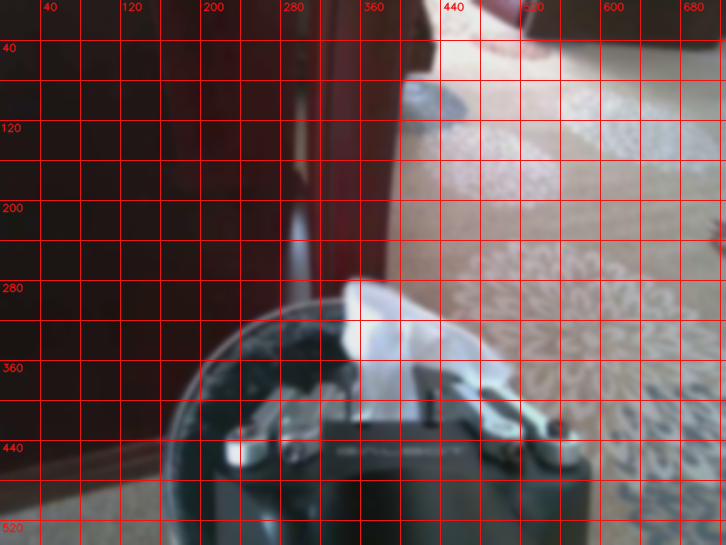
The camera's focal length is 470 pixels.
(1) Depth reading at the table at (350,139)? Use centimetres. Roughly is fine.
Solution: Roughly 36cm.
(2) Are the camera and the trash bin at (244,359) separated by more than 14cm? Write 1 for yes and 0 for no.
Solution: 1
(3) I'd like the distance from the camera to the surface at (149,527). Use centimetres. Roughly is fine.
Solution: I'd say 45cm.
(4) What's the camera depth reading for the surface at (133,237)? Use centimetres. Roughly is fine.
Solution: That's 65cm.
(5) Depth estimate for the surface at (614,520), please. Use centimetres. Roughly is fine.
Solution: Depth: 50cm.
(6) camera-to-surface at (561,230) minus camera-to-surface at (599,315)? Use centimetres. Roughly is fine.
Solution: 15cm farther.
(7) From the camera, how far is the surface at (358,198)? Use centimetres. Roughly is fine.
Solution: Roughly 39cm.
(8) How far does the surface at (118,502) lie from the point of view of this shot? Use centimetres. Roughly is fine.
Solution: Looks like 47cm.
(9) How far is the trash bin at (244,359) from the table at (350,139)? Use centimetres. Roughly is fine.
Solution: The distance is about 18cm.
